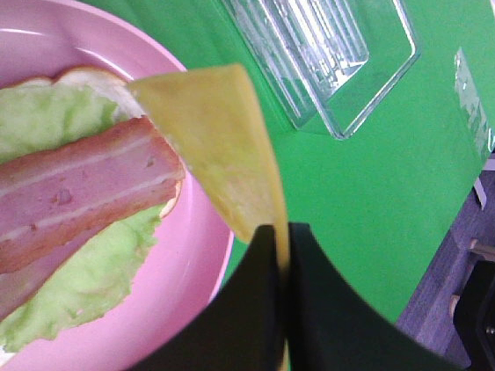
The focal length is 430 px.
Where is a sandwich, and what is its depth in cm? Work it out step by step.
Pixel: (90, 175)
Endpoints: (92, 67), (92, 320)
Size in pixels = 320 - 67 = 253 px
True size ≈ 12.7 cm
Depth = focal length × true size / size in pixels = 430 × 12.7 / 253 = 21.6 cm
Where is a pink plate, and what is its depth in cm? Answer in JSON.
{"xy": [51, 32], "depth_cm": 21.9}
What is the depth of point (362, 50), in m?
0.400
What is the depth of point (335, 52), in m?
0.377
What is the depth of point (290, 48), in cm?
28.2
